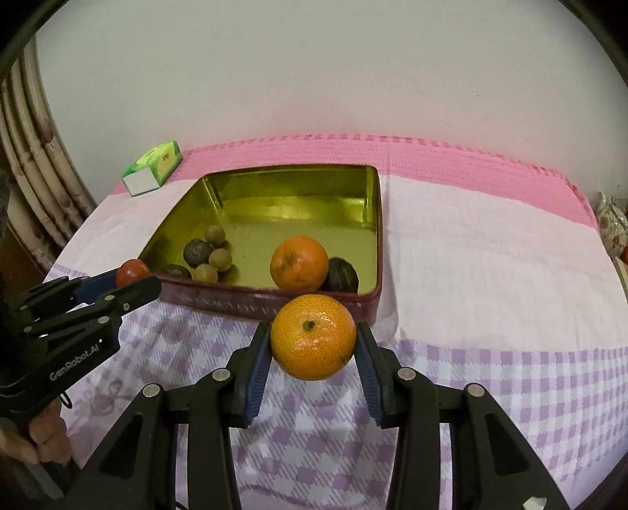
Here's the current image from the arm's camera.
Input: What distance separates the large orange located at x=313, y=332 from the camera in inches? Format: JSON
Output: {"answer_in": 3.9}
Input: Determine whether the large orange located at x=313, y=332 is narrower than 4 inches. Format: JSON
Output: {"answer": true}
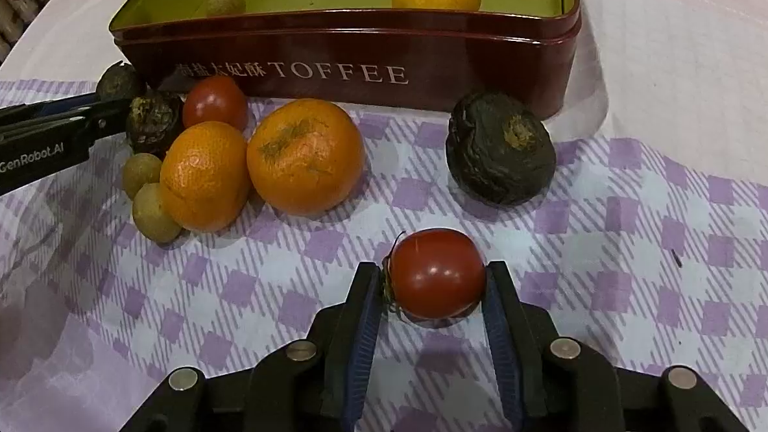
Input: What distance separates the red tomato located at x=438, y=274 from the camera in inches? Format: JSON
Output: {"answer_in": 4.2}
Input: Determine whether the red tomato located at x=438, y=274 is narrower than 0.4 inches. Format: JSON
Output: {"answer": false}
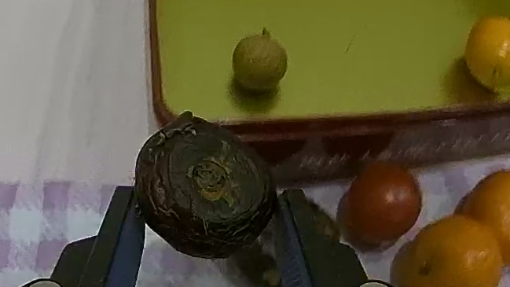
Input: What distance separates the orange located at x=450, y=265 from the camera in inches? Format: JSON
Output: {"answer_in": 5.7}
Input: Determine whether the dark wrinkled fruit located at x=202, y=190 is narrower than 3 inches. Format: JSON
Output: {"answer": true}
